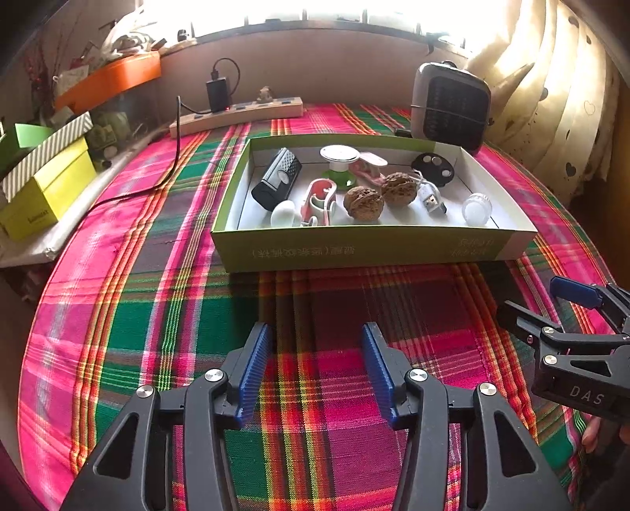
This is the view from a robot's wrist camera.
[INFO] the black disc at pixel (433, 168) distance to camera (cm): 20.9
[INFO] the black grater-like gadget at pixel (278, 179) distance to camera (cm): 17.9
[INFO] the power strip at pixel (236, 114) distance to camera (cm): 35.2
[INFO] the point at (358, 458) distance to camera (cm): 8.5
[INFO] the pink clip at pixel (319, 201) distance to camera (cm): 17.1
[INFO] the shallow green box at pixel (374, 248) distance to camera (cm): 13.8
